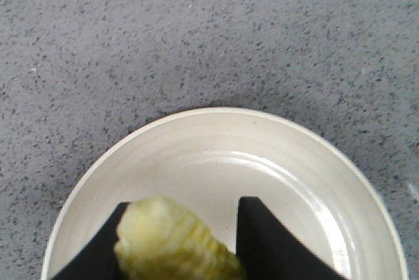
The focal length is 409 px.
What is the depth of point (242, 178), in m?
0.25
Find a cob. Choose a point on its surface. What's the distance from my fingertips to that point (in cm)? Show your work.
Where the fingertips would meet: pixel (188, 224), depth ~ 12.0 cm
Cob: pixel (180, 266), depth ~ 8.8 cm
Ahead = object depth - fingertip depth = 8.8 - 12.0 = -3.2 cm
Right of the fingertips ~ -0.2 cm
Down from the fingertips ~ 0.1 cm
Straight-line distance = sqrt(ahead**2 + right**2 + down**2) = sqrt((-3.2)**2 + (-0.2)**2 + 0.1**2) = 3.2 cm
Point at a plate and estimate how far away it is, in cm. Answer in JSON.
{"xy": [287, 167], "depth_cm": 24.6}
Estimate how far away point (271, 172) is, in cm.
24.8
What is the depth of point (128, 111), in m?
0.27
